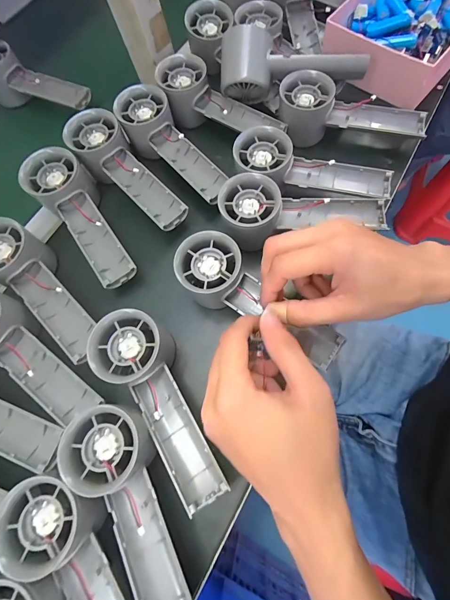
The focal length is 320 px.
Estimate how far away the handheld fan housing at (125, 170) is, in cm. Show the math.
Opposite edges: (75, 115), (177, 226)
Actual size ≈ 15.4 cm
Apparent size = √((177 − 75)² + (226 − 115)²) = 151 px
Depth = focal length × actual size / apparent size = 320 × 15.4 / 151 = 32.6 cm
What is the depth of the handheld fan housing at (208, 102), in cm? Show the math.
Opposite edges: (156, 68), (283, 127)
Actual size ≈ 16.1 cm
Apparent size = √((283 − 156)² + (127 − 68)²) = 140 px
Depth = focal length × actual size / apparent size = 320 × 16.1 / 140 = 36.8 cm
